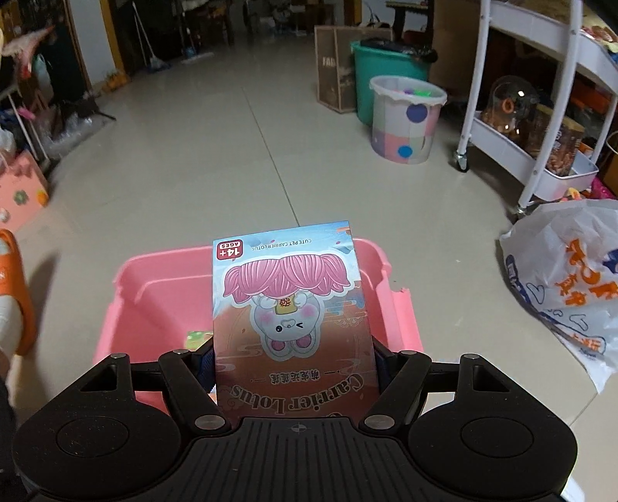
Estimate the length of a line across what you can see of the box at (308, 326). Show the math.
Physical size ≈ 6.1 cm
Edge pixels: (213, 338), (367, 319)
Size in pixels = √((367 - 213)² + (338 - 319)²) = 155 px
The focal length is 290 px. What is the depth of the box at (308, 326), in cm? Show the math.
Distance from the camera = focal length × physical size / size in pixels = 290 × 6.1 / 155 = 11.4 cm
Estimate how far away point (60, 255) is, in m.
0.527
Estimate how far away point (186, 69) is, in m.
1.755
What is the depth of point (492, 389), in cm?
6.7
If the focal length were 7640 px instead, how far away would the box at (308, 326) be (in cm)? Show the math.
Distance from the camera = focal length × physical size / size in pixels = 7640 × 6.1 / 155 = 300.7 cm
